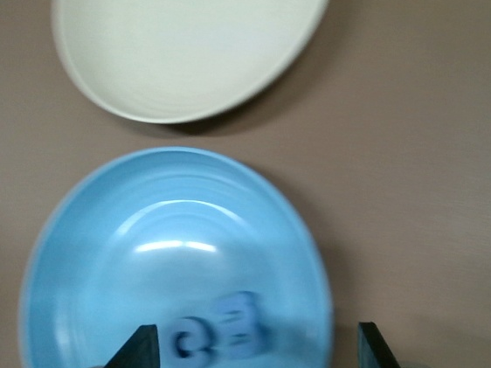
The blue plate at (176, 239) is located 9 centimeters from the end effector's fingertips.
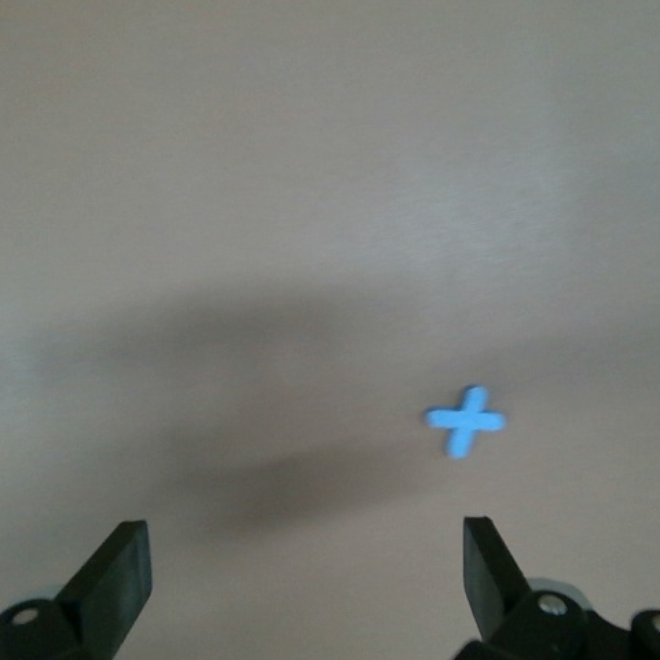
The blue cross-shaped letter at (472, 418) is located 13 centimeters from the end effector's fingertips.
